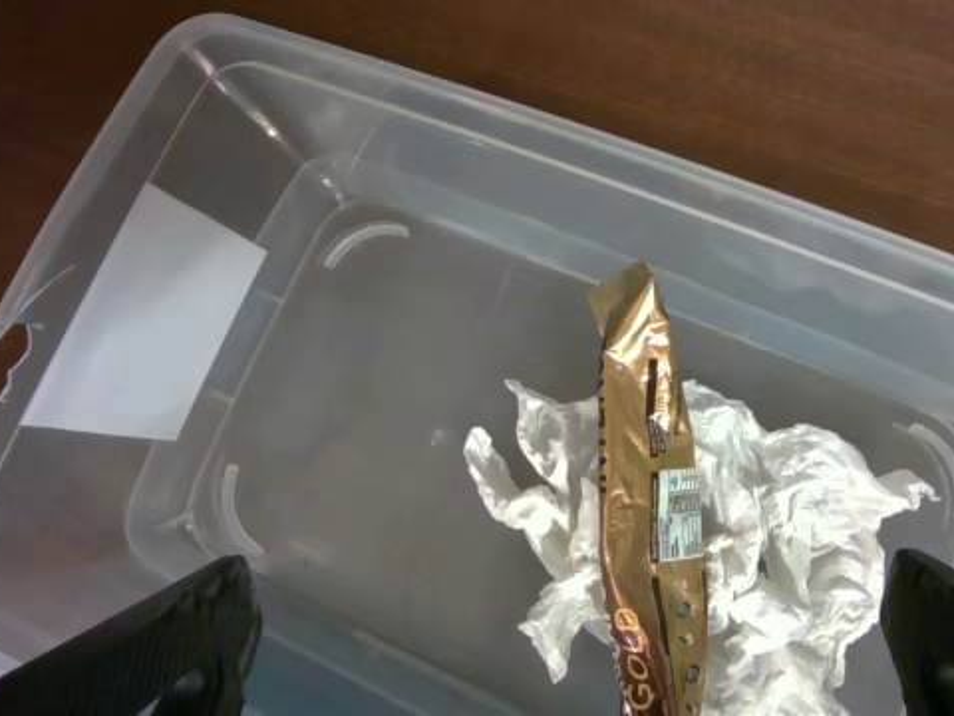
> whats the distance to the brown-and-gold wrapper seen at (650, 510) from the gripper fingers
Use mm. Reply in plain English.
roughly 118 millimeters
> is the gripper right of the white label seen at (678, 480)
No
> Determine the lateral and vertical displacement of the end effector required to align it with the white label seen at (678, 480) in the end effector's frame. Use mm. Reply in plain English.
Move 35 millimeters right and 59 millimeters down.
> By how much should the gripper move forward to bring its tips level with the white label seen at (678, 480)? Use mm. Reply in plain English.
Close to 106 millimeters.
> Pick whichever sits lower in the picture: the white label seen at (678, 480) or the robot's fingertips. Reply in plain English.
The robot's fingertips are lower in the picture.
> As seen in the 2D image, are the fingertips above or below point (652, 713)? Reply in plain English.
The fingertips appear above point (652, 713) in the 2D image.
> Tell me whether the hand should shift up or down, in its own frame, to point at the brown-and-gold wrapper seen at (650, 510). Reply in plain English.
Shift down.
